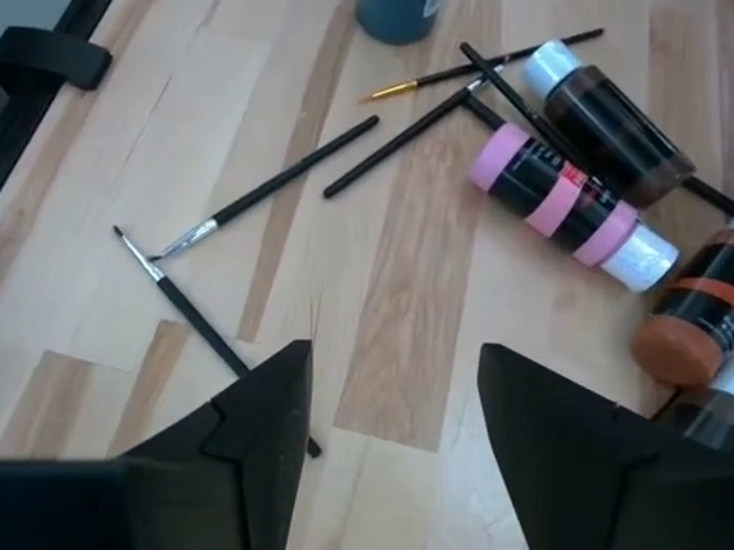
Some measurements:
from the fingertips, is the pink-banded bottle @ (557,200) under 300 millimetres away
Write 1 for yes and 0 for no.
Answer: 1
